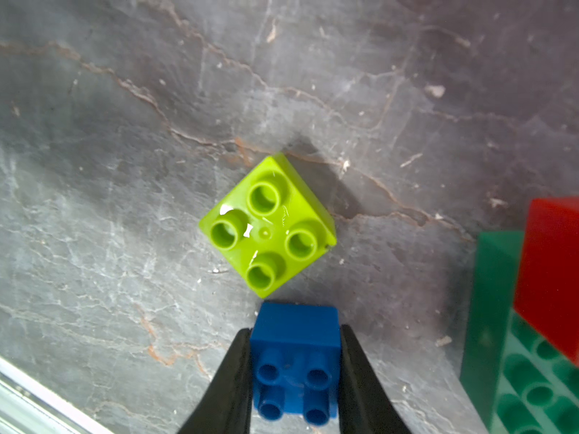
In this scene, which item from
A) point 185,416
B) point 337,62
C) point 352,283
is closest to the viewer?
point 337,62

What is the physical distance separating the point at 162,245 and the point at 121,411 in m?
0.10

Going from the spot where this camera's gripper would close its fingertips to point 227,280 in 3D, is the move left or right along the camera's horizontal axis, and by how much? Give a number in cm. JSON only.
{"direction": "left", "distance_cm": 2.8}

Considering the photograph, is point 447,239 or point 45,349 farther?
point 45,349

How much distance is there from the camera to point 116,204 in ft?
0.33

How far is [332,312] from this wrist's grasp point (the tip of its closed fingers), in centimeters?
2.0

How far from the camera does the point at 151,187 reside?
9.7cm

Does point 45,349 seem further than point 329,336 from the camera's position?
Yes

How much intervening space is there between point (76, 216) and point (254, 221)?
0.09 metres

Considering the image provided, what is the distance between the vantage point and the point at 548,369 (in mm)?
72

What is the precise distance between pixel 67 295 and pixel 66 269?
13 mm

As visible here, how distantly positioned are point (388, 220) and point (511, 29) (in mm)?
63

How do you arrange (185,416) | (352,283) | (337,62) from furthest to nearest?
(185,416) > (352,283) > (337,62)

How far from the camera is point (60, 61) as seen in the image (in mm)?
89

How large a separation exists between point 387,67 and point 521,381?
9.9 centimetres

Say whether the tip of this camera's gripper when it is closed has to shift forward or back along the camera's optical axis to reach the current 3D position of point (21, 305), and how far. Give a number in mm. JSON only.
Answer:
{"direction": "forward", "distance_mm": 27}

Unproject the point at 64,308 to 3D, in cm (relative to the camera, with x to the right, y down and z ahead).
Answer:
(-10.9, 4.1, 12.0)

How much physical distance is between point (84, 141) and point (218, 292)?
0.252 ft

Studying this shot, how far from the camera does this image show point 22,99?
0.09 meters

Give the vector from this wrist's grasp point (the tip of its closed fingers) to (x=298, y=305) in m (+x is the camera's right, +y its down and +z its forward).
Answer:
(0.002, -0.015, 0.005)

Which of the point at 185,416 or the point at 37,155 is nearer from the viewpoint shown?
the point at 37,155

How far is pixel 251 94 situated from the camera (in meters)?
0.08

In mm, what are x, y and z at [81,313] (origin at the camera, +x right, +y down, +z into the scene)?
(-101, 43, 120)

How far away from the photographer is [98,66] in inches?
3.43

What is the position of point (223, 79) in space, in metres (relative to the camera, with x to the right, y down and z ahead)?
(-0.023, -0.044, 0.083)

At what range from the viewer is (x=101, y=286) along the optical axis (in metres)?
0.11

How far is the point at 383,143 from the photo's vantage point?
8.1 cm
